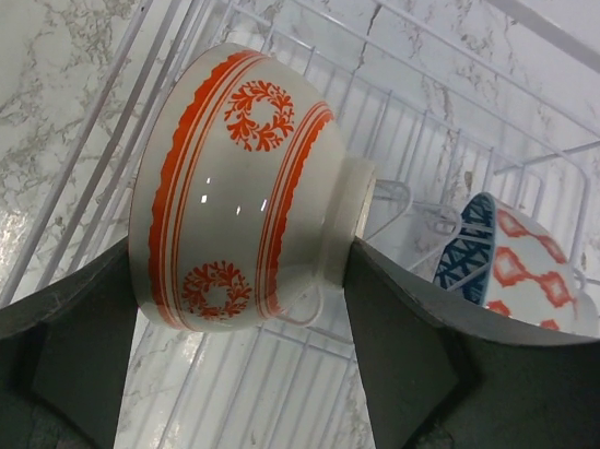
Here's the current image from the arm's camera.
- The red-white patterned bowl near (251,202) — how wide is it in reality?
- About 6.9cm.
